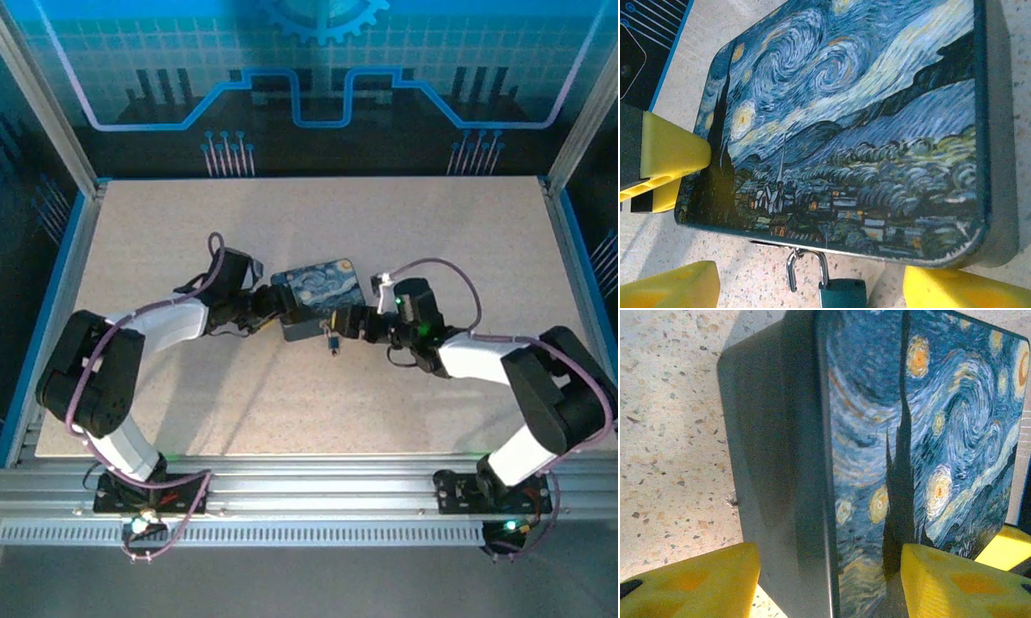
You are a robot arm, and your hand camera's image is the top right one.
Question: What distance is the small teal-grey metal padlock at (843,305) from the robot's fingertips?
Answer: 57 mm

